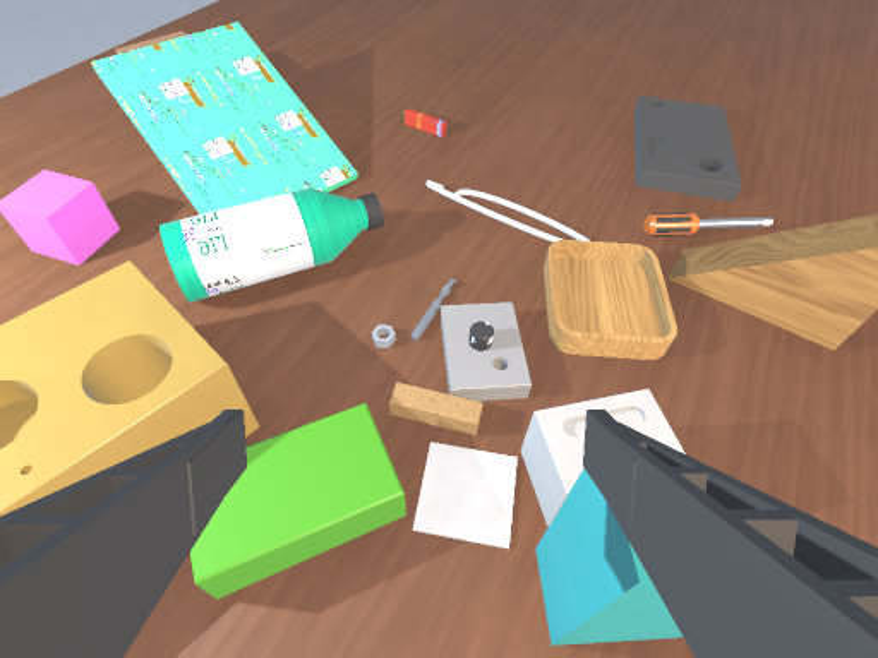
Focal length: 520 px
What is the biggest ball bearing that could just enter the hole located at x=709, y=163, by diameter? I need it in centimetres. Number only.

2.7

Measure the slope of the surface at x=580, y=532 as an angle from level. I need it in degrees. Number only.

90

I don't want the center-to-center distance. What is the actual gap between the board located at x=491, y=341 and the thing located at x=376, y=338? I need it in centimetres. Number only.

3.7

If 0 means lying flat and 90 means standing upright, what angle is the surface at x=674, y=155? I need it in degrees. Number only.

2

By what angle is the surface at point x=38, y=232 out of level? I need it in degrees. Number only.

90

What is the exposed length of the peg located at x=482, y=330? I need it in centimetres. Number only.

1.3

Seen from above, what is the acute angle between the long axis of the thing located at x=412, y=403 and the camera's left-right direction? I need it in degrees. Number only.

15

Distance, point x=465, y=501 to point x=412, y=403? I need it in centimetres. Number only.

7.2

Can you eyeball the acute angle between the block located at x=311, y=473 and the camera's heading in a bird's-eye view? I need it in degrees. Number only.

63

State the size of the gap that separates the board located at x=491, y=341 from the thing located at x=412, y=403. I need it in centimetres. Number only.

0.4

